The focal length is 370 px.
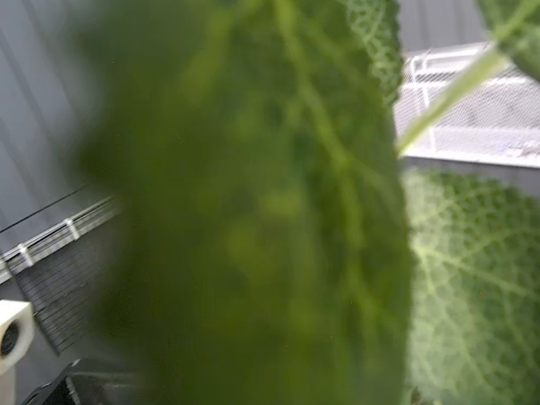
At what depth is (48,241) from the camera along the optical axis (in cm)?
65.2

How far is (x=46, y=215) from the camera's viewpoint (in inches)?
25.84

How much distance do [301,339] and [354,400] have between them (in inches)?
0.44

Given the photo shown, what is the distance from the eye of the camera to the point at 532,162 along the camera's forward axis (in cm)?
42.6

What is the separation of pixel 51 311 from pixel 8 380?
0.472 m

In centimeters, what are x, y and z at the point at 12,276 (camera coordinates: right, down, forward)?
(-40.7, 10.5, 62.1)

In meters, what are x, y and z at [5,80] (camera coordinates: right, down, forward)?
(-0.422, -0.185, 0.582)

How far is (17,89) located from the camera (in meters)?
0.596

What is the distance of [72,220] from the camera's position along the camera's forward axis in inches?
26.57

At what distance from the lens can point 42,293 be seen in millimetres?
668

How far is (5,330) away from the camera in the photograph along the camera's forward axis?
0.241 m

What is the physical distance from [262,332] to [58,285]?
0.749 m

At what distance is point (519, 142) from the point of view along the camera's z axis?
46.2 cm

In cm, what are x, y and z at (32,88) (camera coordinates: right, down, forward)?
(-39.5, -18.1, 60.7)

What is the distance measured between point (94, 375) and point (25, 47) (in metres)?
0.535

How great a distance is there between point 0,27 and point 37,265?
0.367 metres

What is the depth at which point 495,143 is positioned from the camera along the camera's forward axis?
1.577ft

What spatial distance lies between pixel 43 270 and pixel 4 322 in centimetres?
48.5
